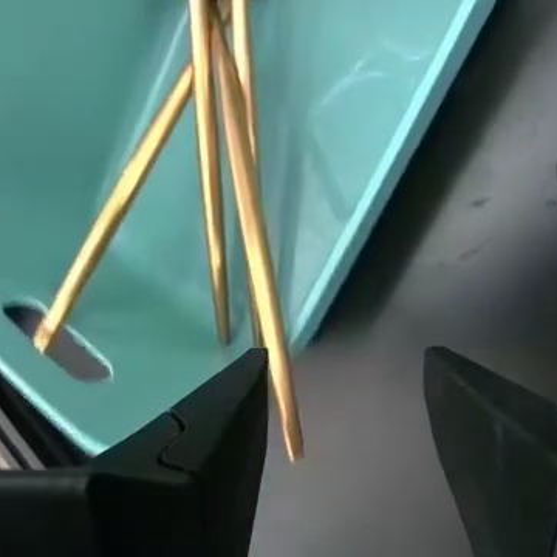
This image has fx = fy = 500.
Side offset from my fingertips to the teal bin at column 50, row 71?
Answer:
Measured left/right from the fingertips, the teal bin sits 0.101 m to the left.
What's the forward offset of the teal bin from the fingertips along the tool axis?
Answer:
The remaining forward travel before the fingers are even with the teal bin is 0.099 m.
